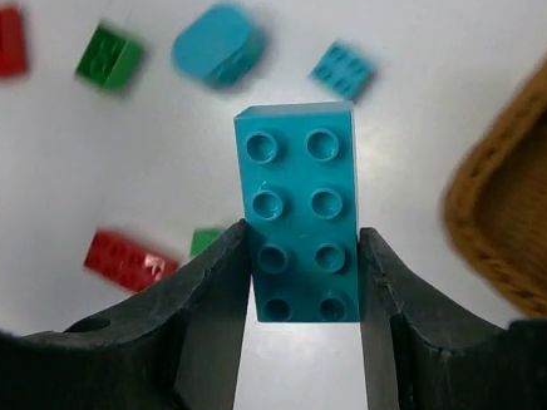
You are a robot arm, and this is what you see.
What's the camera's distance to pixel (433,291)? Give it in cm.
9.3 centimeters
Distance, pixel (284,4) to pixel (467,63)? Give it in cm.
13.5 centimeters
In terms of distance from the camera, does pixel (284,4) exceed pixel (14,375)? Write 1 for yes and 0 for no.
1
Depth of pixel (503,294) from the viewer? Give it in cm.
24.8 centimeters
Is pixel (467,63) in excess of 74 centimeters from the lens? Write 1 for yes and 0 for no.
0
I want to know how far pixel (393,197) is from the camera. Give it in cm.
32.1 centimeters
